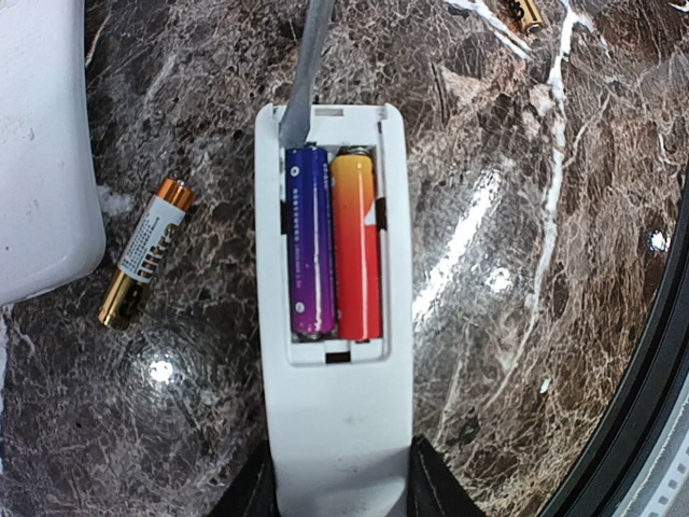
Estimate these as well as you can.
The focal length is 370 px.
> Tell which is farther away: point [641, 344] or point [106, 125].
Point [641, 344] sits farther back.
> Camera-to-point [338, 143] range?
Close to 8.3 cm.
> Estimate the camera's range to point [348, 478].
Roughly 8.1 cm from the viewpoint.
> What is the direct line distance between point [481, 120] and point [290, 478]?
About 11.9 cm apart.
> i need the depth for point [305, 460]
Depth: 8.0 cm.
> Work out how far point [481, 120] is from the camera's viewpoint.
I'd say 10.9 cm.
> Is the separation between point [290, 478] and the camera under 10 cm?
Yes
